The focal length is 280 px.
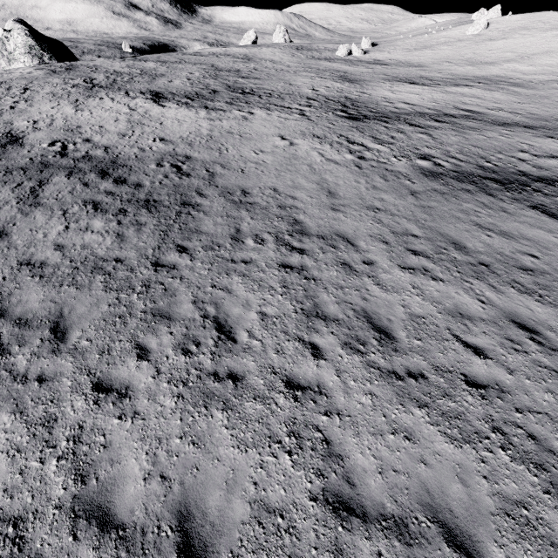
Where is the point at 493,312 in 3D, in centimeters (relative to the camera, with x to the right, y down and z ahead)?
(619, 97, 803)

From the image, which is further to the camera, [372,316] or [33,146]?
[33,146]

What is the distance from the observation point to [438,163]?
17.1 meters

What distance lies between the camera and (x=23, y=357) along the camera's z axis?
6.39 m

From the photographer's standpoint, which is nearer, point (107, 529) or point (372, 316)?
point (107, 529)

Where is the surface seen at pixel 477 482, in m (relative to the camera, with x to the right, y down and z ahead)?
(3.52, 3.62, 4.96)

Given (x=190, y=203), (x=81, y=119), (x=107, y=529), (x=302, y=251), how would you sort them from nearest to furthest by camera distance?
1. (x=107, y=529)
2. (x=302, y=251)
3. (x=190, y=203)
4. (x=81, y=119)

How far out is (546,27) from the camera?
5641cm

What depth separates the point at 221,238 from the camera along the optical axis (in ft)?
33.6

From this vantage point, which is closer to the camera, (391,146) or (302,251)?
(302,251)

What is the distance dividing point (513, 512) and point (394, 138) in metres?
22.1

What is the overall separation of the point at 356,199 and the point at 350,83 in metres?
36.0

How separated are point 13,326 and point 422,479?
32.0ft

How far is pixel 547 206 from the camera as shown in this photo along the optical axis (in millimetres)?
13320

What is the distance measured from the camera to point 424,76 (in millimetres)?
44844

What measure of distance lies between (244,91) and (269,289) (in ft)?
107

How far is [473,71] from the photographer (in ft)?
154

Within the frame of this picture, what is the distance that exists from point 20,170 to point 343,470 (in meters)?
18.8

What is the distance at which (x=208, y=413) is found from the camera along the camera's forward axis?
564 cm

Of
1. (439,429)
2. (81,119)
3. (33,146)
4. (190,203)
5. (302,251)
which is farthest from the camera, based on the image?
(81,119)

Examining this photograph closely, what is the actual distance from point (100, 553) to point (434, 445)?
19.1 ft

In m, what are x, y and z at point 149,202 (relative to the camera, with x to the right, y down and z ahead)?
(-5.57, -3.28, 12.00)

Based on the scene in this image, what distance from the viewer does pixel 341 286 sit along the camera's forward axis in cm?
859
